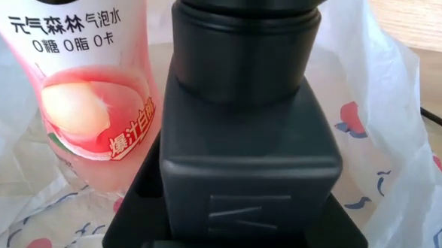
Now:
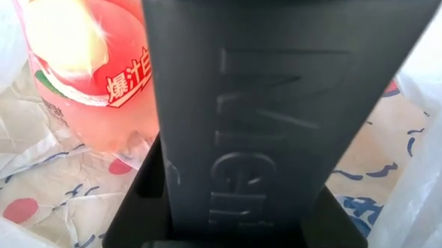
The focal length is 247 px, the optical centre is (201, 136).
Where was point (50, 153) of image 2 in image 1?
[61, 194]
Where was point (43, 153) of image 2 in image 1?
[55, 194]
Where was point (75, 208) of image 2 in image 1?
[84, 246]
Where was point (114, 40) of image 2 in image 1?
[114, 109]
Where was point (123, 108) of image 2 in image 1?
[124, 160]
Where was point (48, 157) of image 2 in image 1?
[60, 198]
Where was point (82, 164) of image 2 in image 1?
[89, 204]
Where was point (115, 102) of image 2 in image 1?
[117, 156]
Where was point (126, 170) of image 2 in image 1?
hidden
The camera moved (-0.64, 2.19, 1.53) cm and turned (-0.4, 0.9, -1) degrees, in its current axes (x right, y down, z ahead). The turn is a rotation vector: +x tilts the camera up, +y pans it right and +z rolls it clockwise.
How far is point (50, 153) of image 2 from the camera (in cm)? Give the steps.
Match in image 1: (61, 194)
Lens distortion: small
Without the rotation = (61, 194) rotated by (0.4, -0.9, 1) degrees = (55, 190)
Shift in y = 190 − 153 = 37 px
Pixels from centre = 190 − 136 = 54 px
Depth = (focal length × move down − pixels from centre × move ahead) ÷ shift = (247 × 2.19 − 54 × 1.53) ÷ 37 = (540.93 − 82.62) ÷ 37 = 458.31 ÷ 37 = 12.4 cm
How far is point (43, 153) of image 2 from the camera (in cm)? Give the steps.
Match in image 1: (55, 194)
Lens distortion: small
Without the rotation = (55, 194) rotated by (0.4, -0.9, 1) degrees = (49, 190)
Shift in y = 190 − 153 = 37 px
Pixels from centre = 190 − 136 = 54 px
Depth = (focal length × move down − pixels from centre × move ahead) ÷ shift = (247 × 2.19 − 54 × 1.53) ÷ 37 = (540.93 − 82.62) ÷ 37 = 458.31 ÷ 37 = 12.4 cm
